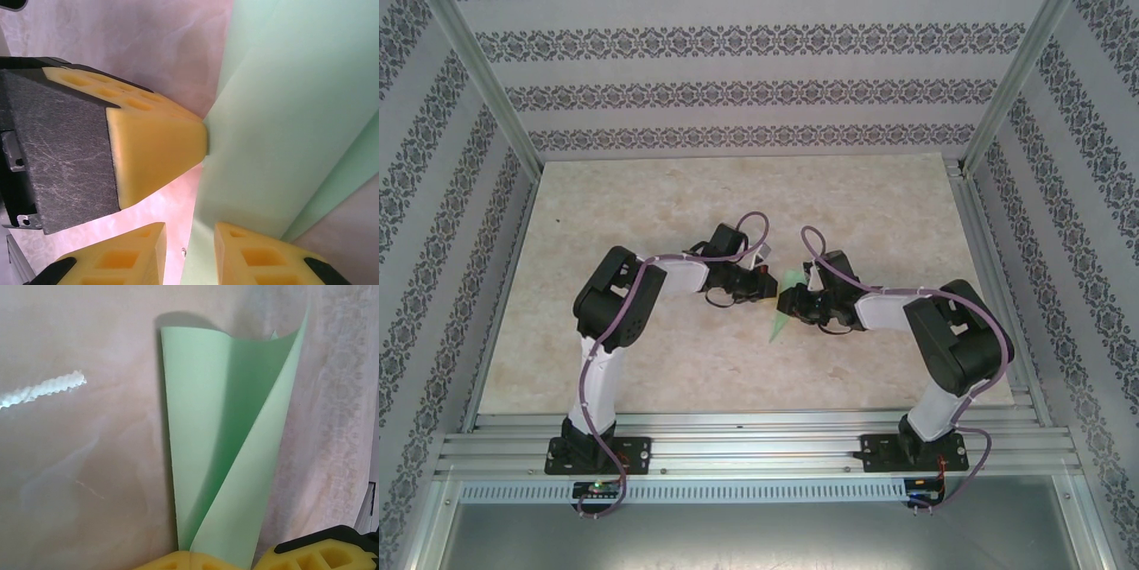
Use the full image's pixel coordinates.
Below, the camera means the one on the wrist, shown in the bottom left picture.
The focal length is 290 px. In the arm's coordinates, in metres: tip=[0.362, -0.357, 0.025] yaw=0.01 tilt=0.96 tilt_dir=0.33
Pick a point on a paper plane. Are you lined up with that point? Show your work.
Paper plane: at (214, 430)
Spot straight below the gripper: (173, 559)
Error right in the image ≈ 0.014 m
Error up in the image ≈ 0.044 m
Image right, in the arm's axes = (cos(yaw), sin(yaw)) = (cos(0.01), sin(0.01)) = (1.000, 0.010)
Image up, in the arm's axes = (-sin(yaw), cos(yaw)) = (-0.010, 1.000)
Move = error right × image right + error up × image up = 0.014 × (1.000, 0.010) + 0.044 × (-0.010, 1.000) = (0.014, 0.044) m
Goal = tip + move = (0.362, -0.357) + (0.014, 0.044) = (0.376, -0.313) m
Distance to move = √(0.014² + 0.044²) = 0.046 m
Lined up (within 0.02 m)? 0.046 ≥ 0.02, so no
